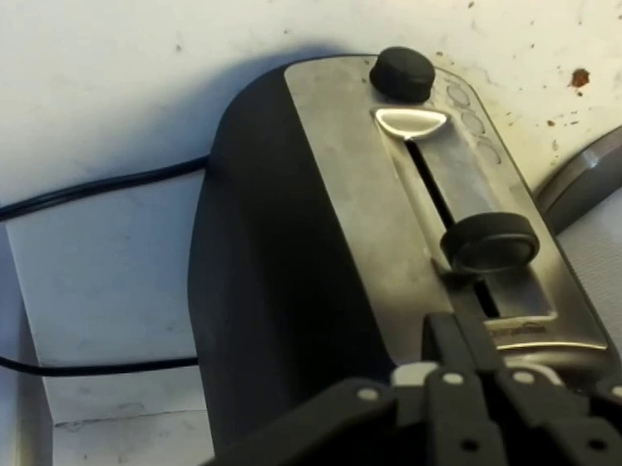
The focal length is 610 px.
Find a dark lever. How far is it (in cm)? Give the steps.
Pixel: (491, 241)
Endpoints: (444, 251), (535, 233)
Apparent span = √((535 - 444)² + (251 - 233)²) = 93 px
Real span ≈ 3.2 cm
Distance from the camera = focal length × real span / apparent span = 610 × 3.2 / 93 = 21.0 cm
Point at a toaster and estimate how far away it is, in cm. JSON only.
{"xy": [278, 250], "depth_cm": 24.0}
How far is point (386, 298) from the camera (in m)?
0.208
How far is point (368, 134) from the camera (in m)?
0.253
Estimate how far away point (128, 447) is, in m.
0.523
